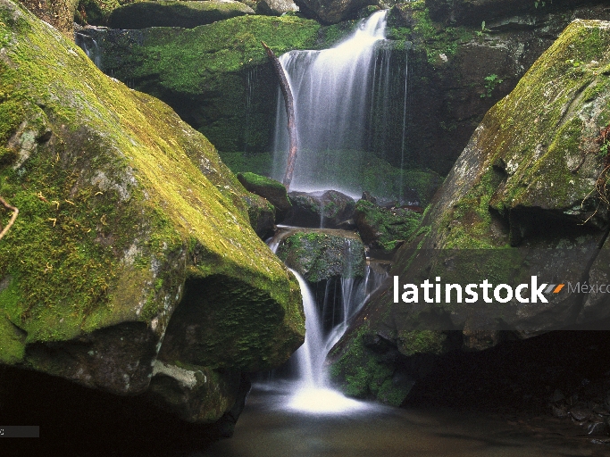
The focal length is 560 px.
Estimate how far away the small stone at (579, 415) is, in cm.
580.5
